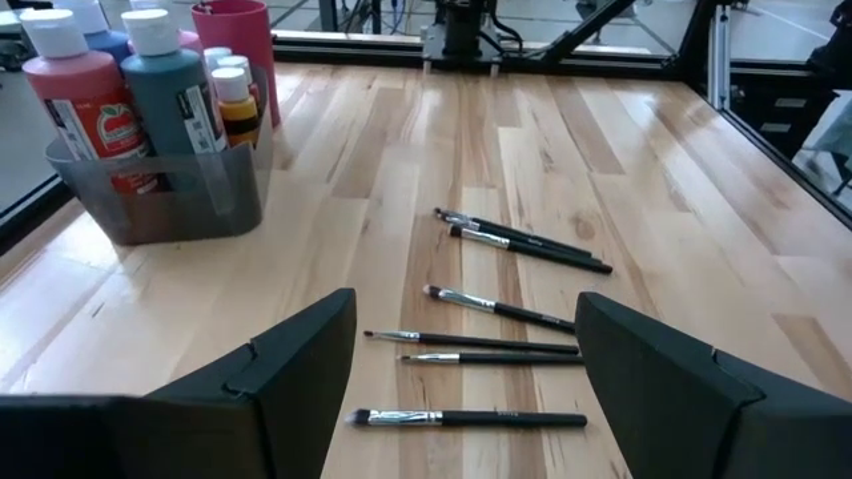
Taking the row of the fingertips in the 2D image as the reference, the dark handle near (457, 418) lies below it.
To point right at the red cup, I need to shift 20.8 cm left and 11.9 cm up.
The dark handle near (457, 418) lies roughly 15.6 cm from the fingertips.
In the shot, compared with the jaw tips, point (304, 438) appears lower.
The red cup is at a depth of 42.6 cm.
